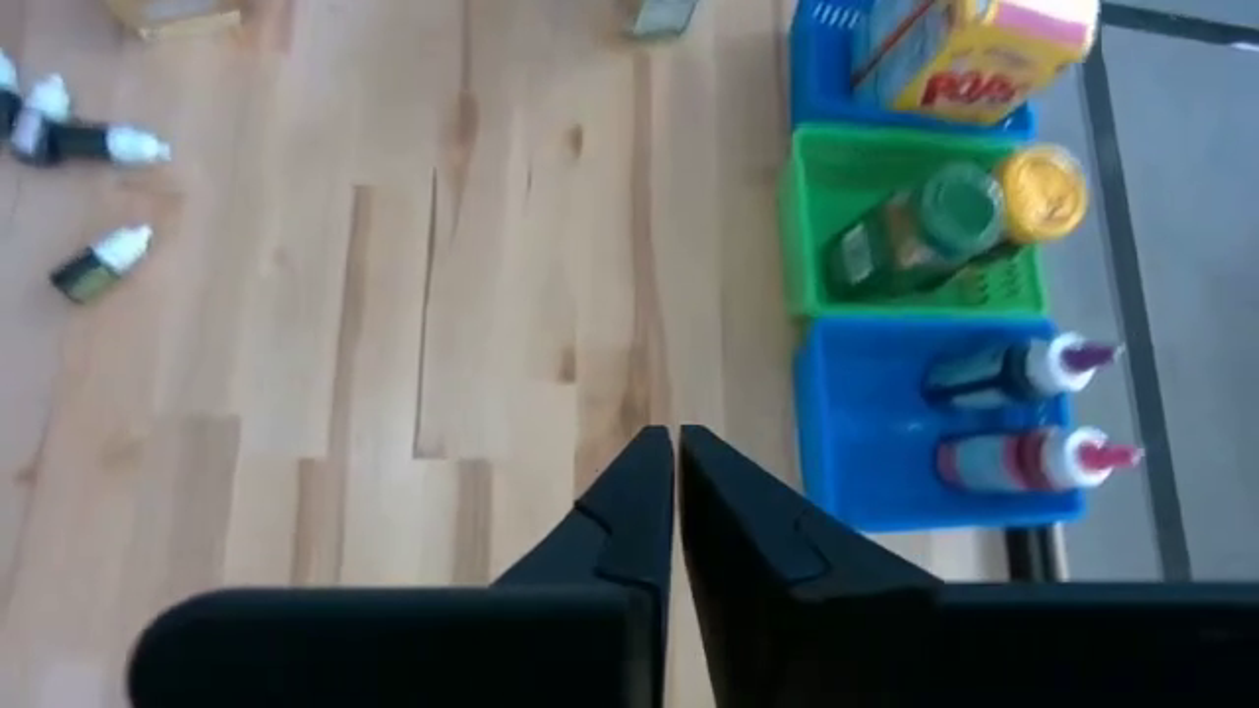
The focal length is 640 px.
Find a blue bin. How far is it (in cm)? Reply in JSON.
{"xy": [872, 429], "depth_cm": 39.8}
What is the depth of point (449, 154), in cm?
38.3
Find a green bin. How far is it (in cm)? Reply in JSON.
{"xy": [854, 164], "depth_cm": 39.7}
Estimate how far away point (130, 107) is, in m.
0.352
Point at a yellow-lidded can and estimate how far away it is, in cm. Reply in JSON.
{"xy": [1037, 176], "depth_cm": 32.4}
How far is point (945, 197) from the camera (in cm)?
31.1
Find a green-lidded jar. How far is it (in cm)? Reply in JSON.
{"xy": [894, 256], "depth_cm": 33.8}
